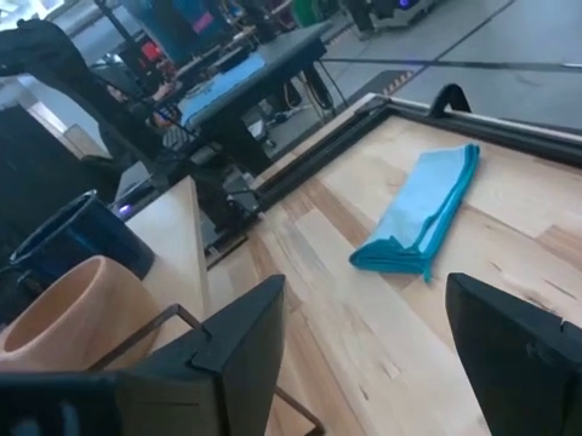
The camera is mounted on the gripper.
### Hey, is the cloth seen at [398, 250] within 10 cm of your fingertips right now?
No

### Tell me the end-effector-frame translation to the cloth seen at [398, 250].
Right 6.4 cm, down 12.3 cm, forward 29.1 cm

